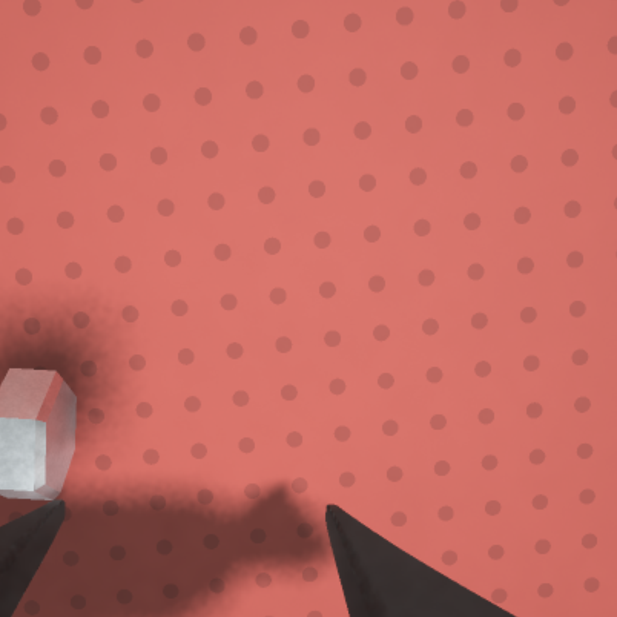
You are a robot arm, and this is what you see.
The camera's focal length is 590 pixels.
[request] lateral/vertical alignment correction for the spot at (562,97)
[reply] 4.0 in to the right, 4.1 in up.
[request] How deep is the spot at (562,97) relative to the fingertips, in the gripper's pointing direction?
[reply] 1.4 in.
